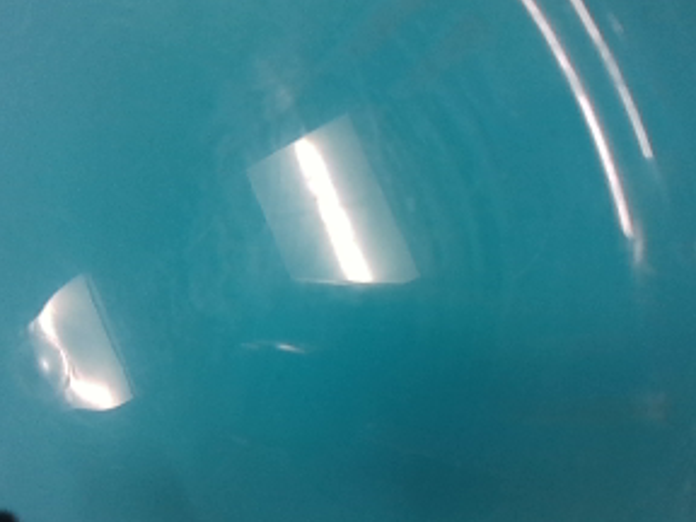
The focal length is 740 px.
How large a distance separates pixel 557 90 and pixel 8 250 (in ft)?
0.237

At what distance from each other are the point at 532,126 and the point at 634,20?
0.013m

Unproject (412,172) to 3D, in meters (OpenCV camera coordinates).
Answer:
(0.007, -0.009, 0.078)

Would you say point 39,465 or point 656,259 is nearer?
point 656,259

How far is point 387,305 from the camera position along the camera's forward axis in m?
0.080

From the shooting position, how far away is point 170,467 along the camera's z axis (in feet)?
0.303

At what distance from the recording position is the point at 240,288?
8.7 cm

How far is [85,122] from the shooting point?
94mm

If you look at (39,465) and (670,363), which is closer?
(670,363)

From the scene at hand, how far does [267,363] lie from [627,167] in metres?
0.045

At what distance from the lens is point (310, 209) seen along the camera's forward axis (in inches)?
3.26

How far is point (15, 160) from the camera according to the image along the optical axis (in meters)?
0.098

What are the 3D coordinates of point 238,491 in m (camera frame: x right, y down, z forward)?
(-0.013, 0.027, 0.089)

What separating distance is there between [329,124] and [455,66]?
0.015 meters

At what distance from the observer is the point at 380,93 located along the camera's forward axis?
0.079 meters

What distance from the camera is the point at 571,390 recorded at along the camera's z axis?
7.3 centimetres

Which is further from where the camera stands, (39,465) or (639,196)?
(39,465)

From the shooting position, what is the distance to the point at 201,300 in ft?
0.292

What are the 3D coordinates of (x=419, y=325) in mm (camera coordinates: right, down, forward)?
(8, 7, 79)

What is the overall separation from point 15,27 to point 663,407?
89 millimetres
